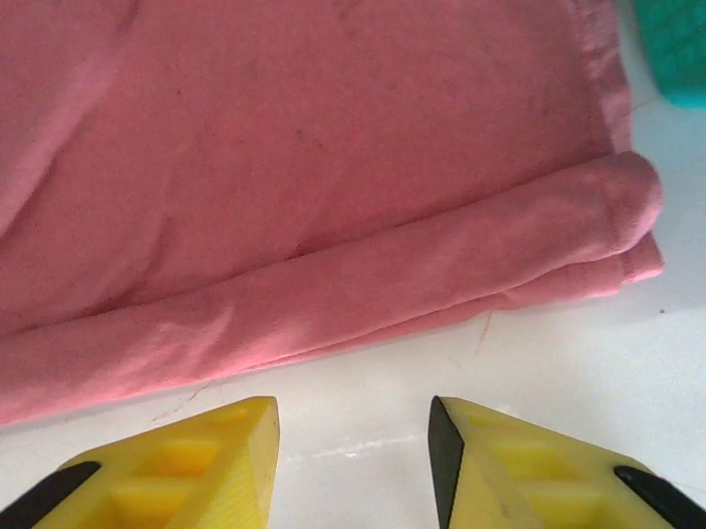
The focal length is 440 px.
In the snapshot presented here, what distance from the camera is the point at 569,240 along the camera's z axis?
0.183 metres

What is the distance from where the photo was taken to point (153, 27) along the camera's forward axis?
188 millimetres

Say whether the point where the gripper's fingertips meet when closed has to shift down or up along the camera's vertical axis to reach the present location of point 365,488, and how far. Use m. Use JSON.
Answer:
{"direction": "down", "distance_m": 0.076}

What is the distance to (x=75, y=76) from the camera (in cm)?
18.9

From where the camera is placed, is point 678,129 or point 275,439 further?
point 678,129

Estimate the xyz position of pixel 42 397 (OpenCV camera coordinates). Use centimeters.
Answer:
(-13.8, 5.9, 19.2)

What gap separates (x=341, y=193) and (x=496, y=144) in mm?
74

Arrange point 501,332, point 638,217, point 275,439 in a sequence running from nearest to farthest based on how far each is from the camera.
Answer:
point 275,439 → point 638,217 → point 501,332

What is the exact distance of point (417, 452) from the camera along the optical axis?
21.0 centimetres

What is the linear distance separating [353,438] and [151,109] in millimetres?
178

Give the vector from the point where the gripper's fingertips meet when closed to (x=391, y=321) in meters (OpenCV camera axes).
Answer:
(0.017, -0.008, 0.106)

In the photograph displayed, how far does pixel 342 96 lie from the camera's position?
0.192 m

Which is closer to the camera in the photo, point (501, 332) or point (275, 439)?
point (275, 439)

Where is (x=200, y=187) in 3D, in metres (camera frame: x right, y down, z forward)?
(-0.068, -0.035, 0.195)

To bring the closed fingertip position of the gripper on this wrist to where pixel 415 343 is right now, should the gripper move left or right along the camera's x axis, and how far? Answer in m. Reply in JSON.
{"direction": "right", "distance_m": 0.029}

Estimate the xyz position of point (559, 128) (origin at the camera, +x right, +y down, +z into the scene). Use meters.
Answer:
(0.095, -0.062, 0.195)

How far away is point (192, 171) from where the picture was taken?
194 millimetres

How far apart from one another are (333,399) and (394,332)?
43 millimetres

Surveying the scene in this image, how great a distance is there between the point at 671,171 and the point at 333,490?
0.721ft

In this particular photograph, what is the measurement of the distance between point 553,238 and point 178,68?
17.9cm

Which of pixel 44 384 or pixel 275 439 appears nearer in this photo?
pixel 275 439

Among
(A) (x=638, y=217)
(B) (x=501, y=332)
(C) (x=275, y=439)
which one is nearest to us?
(C) (x=275, y=439)

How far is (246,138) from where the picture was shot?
0.193 meters

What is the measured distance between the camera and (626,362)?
0.207m

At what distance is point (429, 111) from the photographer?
0.635ft

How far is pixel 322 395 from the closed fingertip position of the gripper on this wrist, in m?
0.116
